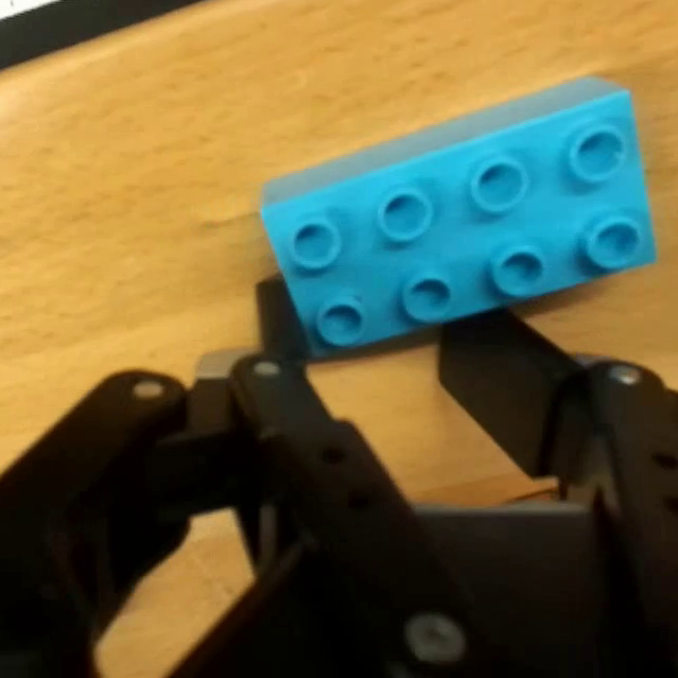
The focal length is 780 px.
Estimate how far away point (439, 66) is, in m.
0.145
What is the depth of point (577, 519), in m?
0.094
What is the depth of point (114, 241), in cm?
16.3
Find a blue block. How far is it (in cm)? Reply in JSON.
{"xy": [484, 212], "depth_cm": 13.8}
